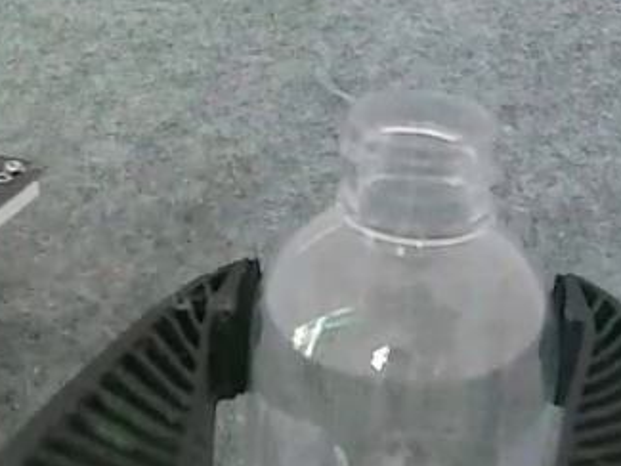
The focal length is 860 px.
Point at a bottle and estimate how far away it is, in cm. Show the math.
Position in the image: (402, 369)
Opposite edges: (253, 341), (553, 345)
Size in the image = √((553 − 253)² + (345 − 341)²) = 300 px
Physical size ≈ 4.3 cm
Distance from the camera = focal length × physical size / size in the image = 860 × 4.3 / 300 = 12.3 cm
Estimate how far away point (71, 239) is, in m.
0.34
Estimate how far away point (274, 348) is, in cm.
12.4
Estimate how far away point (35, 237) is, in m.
0.34
